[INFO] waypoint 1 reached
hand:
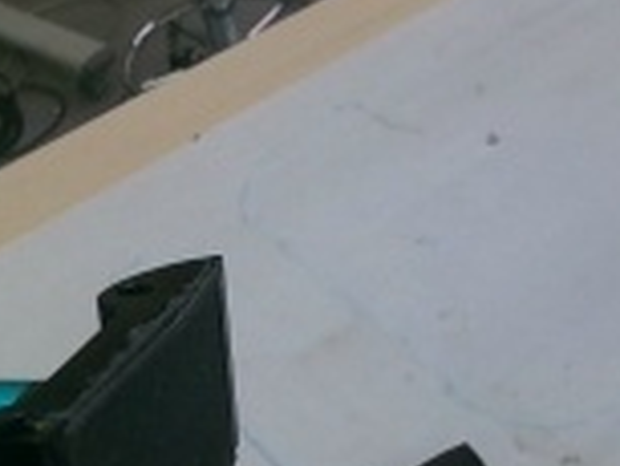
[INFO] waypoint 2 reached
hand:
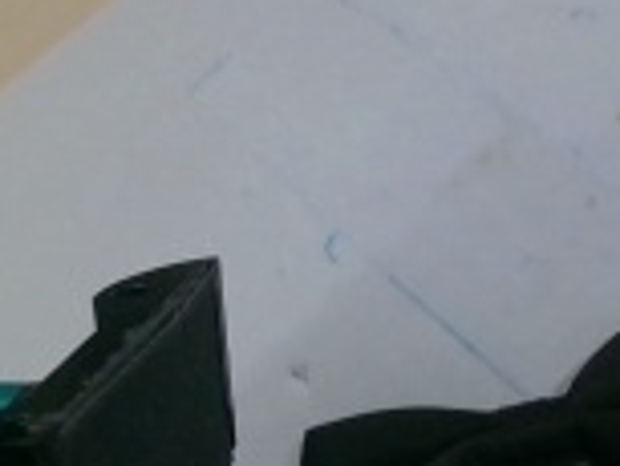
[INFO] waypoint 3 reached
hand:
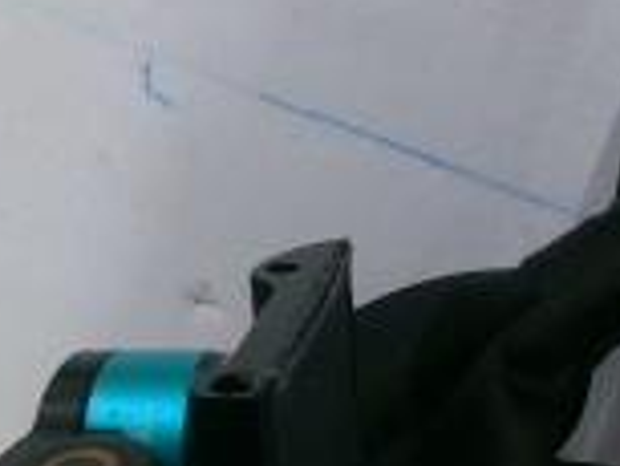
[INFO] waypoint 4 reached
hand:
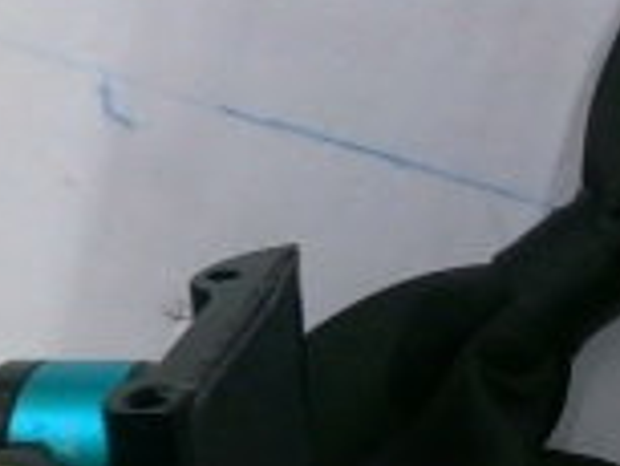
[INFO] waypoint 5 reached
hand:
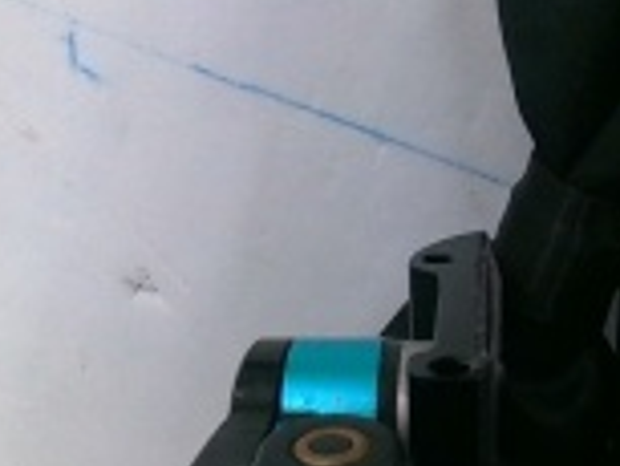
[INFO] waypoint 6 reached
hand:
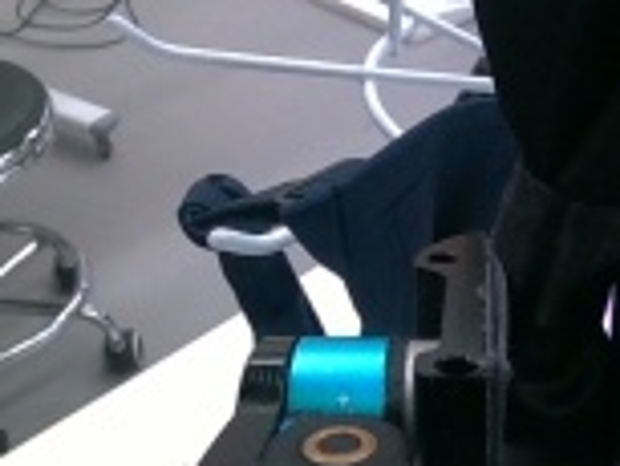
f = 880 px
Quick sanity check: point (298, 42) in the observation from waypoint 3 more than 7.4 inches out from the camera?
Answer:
no
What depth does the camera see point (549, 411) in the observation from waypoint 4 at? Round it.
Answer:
It's about 4 inches away.
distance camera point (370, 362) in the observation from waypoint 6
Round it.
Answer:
About 3 inches from the camera.
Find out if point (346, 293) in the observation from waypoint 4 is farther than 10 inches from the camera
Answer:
no
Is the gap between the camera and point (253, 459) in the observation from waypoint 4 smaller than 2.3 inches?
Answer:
no
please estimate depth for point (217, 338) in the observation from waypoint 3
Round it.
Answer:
Roughly 5 inches.
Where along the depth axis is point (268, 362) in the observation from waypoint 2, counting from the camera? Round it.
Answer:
Close to 9 inches.
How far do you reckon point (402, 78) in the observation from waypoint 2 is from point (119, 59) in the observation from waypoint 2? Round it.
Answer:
3 inches
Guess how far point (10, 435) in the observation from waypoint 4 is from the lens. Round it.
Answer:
It's about 3 inches away.
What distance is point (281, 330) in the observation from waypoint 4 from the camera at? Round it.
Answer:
Somewhere near 4 inches.
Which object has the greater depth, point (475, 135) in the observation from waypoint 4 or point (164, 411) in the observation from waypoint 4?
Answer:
Point (475, 135) in the observation from waypoint 4 is the more distant one.
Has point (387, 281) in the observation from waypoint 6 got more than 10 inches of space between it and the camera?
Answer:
no
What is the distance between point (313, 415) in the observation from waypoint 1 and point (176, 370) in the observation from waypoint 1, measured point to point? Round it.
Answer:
~7 inches
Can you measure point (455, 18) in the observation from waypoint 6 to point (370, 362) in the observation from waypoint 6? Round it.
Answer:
Around 86 inches, point to point.
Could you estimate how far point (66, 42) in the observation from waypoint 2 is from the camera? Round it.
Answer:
The depth is 11 inches.
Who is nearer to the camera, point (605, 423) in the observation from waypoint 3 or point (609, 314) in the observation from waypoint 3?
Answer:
Point (609, 314) in the observation from waypoint 3, by the look of it.
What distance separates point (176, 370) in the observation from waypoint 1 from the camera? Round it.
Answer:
3 inches from the camera.
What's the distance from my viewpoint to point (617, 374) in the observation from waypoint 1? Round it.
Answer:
It's roughly 10 inches from the lens.
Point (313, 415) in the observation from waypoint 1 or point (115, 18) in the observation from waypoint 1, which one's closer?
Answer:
Pretty sure it's point (313, 415) in the observation from waypoint 1.
